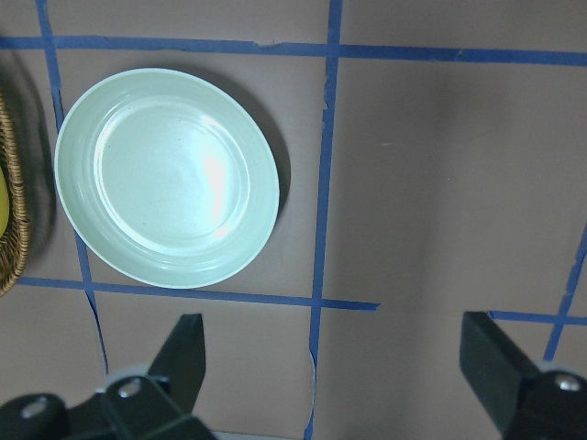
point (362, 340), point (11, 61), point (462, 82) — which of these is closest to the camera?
point (462, 82)

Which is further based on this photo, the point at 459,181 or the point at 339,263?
the point at 339,263

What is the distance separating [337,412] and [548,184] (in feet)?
1.063

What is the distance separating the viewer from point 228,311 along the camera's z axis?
44.6 centimetres

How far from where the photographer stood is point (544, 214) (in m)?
0.380

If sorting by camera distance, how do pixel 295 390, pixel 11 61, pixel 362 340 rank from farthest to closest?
1. pixel 295 390
2. pixel 362 340
3. pixel 11 61

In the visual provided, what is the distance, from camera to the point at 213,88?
13.34 inches

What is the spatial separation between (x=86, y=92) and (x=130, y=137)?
0.162 ft

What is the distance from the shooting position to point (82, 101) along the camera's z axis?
0.350 m

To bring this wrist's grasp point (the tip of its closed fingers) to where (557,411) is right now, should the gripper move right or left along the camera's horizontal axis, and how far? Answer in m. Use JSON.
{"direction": "right", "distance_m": 0.042}

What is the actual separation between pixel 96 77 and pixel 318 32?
19.3 cm

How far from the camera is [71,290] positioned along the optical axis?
0.452 metres

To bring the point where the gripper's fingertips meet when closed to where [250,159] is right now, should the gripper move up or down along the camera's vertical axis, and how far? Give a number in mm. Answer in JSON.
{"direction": "up", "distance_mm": 89}

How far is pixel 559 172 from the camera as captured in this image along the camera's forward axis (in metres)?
0.365

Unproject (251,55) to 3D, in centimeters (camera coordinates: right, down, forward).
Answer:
(-4.0, -13.3, 35.0)

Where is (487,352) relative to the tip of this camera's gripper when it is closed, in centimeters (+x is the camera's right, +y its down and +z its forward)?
(4.3, 0.0, -3.5)

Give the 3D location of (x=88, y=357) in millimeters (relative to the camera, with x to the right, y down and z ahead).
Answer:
(-240, 157, 485)

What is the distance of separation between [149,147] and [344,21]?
19.6cm

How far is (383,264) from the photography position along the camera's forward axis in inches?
16.19

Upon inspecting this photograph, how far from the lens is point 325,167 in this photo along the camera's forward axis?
1.247ft

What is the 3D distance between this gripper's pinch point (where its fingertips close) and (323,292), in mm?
272

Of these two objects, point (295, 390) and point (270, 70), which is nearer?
point (270, 70)

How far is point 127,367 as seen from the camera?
0.484 meters

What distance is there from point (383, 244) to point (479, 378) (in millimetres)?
276

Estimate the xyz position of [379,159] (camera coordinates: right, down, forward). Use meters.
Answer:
(0.068, -0.052, 0.373)

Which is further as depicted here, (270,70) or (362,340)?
(362,340)

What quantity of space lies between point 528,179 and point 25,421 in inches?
15.21
